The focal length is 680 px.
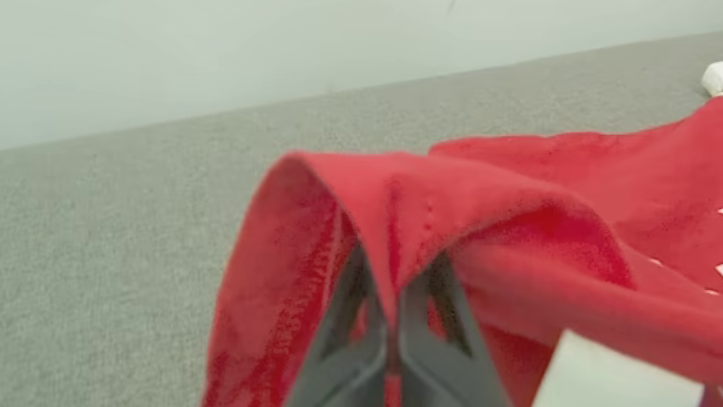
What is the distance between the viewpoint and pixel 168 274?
26.7 centimetres

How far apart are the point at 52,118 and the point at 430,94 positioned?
302 millimetres

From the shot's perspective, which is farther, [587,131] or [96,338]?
[587,131]

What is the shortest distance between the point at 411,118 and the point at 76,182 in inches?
7.00

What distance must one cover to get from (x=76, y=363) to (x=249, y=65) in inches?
14.31

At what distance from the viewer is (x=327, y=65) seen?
577 millimetres

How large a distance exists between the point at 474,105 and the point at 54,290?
0.245 metres

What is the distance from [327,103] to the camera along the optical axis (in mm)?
413

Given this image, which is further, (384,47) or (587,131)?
(384,47)

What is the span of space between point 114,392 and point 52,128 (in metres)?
0.367

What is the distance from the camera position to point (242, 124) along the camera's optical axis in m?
0.385

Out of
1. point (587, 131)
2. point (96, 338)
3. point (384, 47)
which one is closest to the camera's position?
point (96, 338)

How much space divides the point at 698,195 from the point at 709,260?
37 mm

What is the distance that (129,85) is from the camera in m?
0.531

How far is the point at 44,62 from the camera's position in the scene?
0.503 m

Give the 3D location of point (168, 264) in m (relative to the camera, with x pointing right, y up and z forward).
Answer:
(-0.077, -0.025, 0.273)

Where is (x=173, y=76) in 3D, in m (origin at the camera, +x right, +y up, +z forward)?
(-0.150, 0.101, 0.539)

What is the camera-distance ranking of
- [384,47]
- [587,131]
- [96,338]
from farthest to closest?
[384,47] > [587,131] > [96,338]

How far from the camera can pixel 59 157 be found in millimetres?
359

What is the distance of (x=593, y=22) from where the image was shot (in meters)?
0.642

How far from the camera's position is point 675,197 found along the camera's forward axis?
281 millimetres

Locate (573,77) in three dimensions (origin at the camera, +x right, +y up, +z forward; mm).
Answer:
(137, 81, 429)
